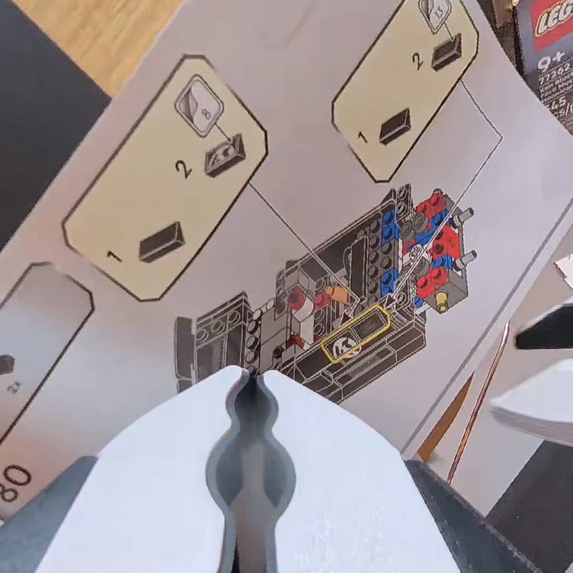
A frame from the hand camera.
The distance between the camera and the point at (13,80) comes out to 11.5cm.
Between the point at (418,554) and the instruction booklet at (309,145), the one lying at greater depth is the instruction booklet at (309,145).
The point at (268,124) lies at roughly 13.8cm from the camera.
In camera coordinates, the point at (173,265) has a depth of 12.7cm.
